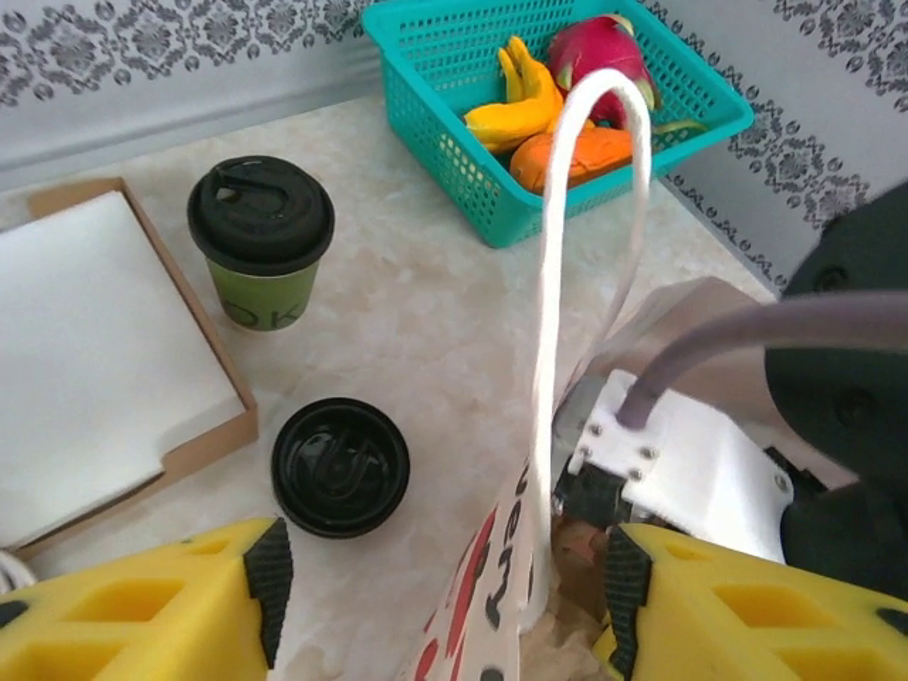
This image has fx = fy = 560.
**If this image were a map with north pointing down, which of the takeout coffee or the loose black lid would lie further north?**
The loose black lid.

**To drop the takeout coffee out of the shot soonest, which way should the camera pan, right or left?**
Right.

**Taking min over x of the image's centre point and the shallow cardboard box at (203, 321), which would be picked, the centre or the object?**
The object.

